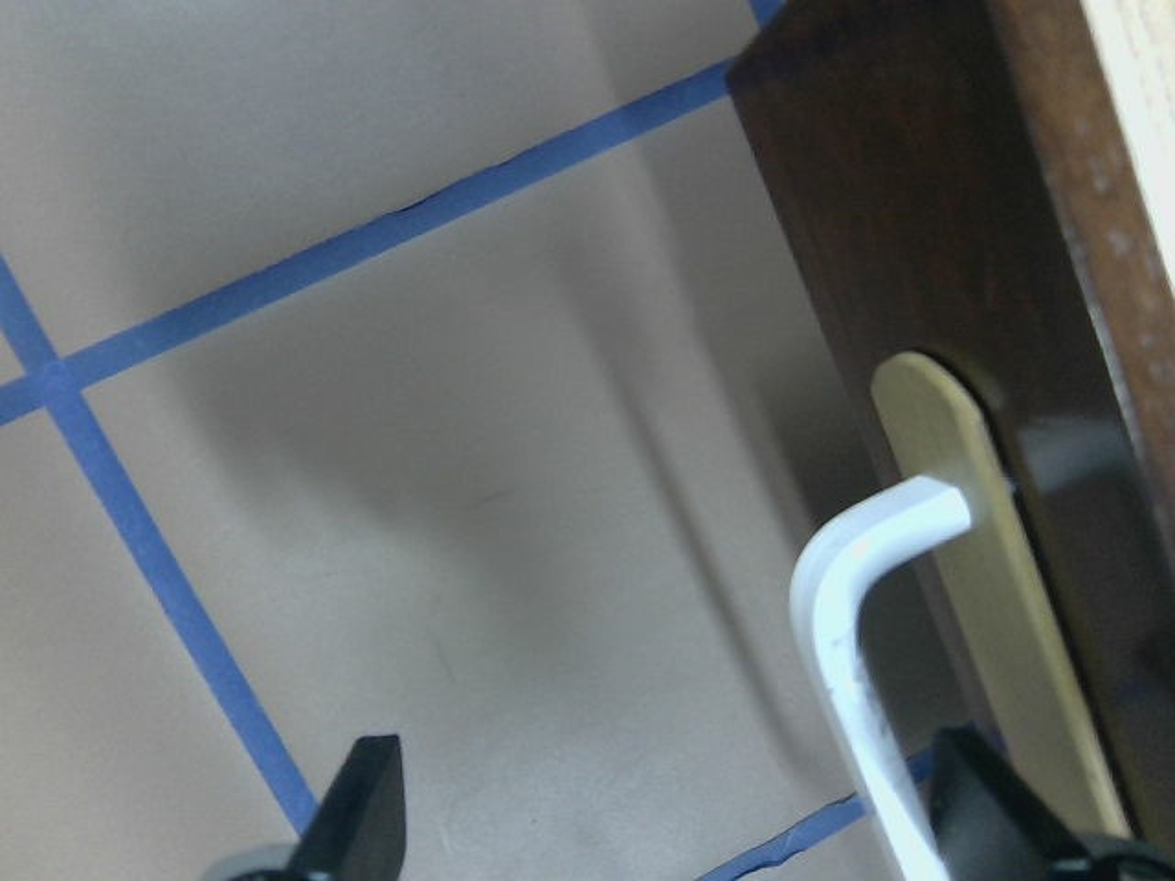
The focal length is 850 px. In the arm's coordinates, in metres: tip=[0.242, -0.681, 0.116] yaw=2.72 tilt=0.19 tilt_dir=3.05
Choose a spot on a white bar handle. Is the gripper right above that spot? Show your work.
White bar handle: pixel (915, 514)
Where the gripper would land: (569, 605)
Gap right in the picture ≈ 0.040 m
Gap up in the picture ≈ 0.046 m
Picture right, in the arm's axes = (cos(yaw), sin(yaw)) = (cos(2.72), sin(2.72)) = (-0.912, 0.409)
Picture up, in the arm's axes = (-sin(yaw), cos(yaw)) = (-0.409, -0.912)
Move = gap right * picture right + gap up * picture up = 0.040 * (-0.912, 0.409) + 0.046 * (-0.409, -0.912) = (-0.055, -0.026) m
Target = tip + move = (0.242, -0.681) + (-0.055, -0.026) = (0.187, -0.707) m
Length of the move = sqrt((-0.055)^2 + (-0.026)^2) = 0.061 m
Lined up (within 0.02 m)? 0.061 >= 0.02, so no
